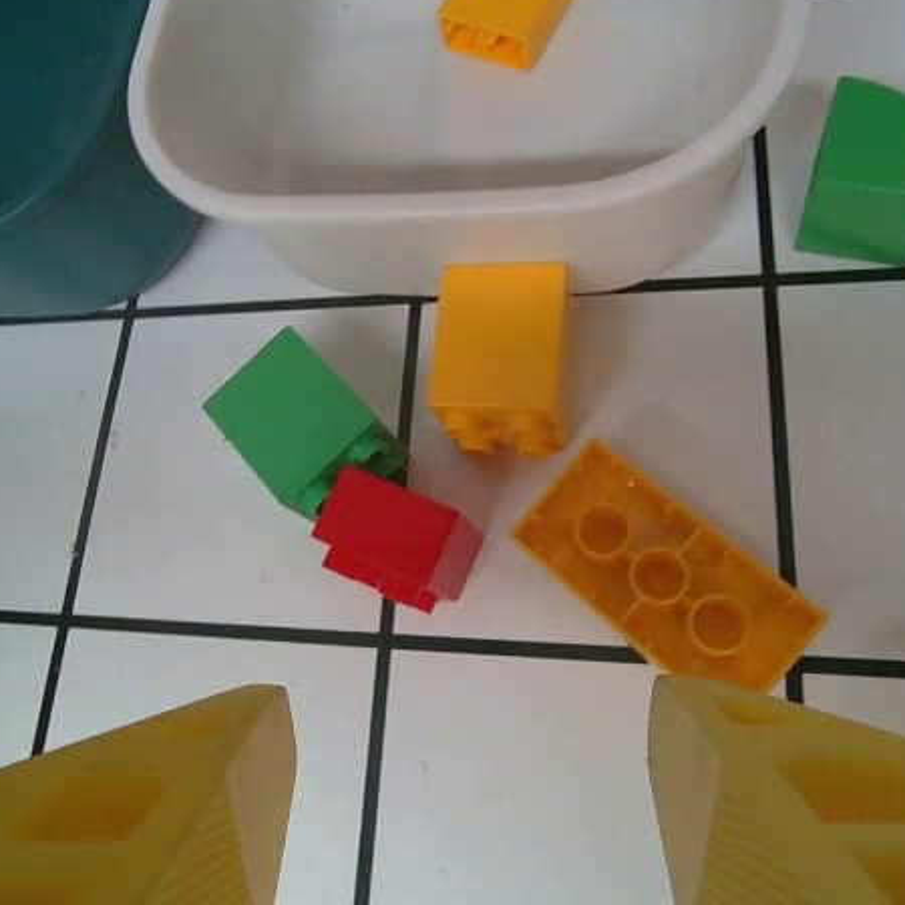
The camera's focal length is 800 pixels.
> If someone viewed this photo upside down, would the red lego seen at (395, 537) look higher than the orange lego seen at (509, 1) to them?
A. no
B. yes
B
> Using screen coordinates where y increases downward, is the dy needed to move a cursor from the orange brick seen at (501, 352) to the orange lego seen at (509, 1) positive or negative?
A. positive
B. negative
B
> Because of the upside-down orange plate seen at (668, 558), which side of the frame is the safe lane, left or right?
A. left
B. right
A
